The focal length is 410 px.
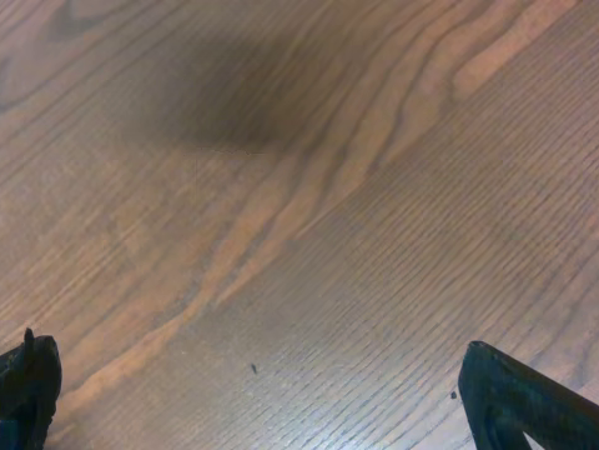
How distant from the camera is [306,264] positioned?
0.283 meters

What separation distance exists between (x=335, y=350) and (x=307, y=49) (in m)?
0.217

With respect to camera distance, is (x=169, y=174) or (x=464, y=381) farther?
(x=169, y=174)

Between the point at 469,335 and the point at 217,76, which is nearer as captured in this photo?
the point at 469,335

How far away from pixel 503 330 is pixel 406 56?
195 mm

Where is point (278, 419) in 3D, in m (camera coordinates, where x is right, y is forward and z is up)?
(-0.014, 0.272, -0.131)

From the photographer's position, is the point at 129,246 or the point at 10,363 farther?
the point at 129,246

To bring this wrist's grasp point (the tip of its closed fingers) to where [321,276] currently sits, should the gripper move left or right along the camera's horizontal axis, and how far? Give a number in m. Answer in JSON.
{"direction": "right", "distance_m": 0.024}

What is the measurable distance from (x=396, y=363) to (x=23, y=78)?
0.371 meters

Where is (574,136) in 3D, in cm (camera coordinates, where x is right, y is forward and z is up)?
(17.7, 27.8, 5.7)

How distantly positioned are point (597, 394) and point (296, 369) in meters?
0.180

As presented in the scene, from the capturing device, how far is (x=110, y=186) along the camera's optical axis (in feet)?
0.994

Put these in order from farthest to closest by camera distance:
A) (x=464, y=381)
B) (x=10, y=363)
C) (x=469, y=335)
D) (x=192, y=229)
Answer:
(x=192, y=229), (x=469, y=335), (x=464, y=381), (x=10, y=363)

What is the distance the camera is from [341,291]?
10.97 inches

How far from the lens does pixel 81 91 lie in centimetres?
31.5

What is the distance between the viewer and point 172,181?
299 mm

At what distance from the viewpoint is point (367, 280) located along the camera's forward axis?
278mm

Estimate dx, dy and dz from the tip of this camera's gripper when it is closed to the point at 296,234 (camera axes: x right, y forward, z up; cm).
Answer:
(0.7, 19.2, 2.8)

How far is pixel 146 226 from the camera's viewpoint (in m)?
0.296

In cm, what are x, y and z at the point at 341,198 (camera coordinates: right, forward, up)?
(2.8, 28.6, 1.9)

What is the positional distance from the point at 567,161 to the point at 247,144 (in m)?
0.212

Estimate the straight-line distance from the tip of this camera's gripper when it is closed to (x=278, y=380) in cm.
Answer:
19.4

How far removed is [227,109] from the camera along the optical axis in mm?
302

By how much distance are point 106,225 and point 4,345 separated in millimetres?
126

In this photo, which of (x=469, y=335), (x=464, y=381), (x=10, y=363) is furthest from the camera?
(x=469, y=335)

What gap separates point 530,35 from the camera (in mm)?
288

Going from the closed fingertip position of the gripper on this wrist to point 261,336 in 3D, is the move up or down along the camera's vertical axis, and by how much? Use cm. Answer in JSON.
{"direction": "down", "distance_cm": 4.3}
